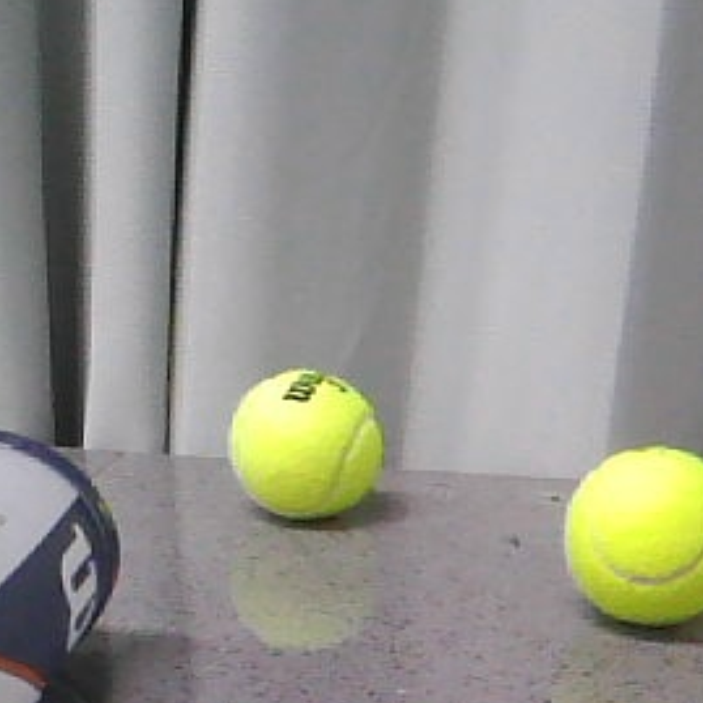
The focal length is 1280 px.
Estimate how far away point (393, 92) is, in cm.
64.7
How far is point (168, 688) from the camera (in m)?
0.407
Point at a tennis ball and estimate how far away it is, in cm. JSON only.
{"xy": [654, 523], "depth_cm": 46.2}
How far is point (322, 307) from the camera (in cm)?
67.7
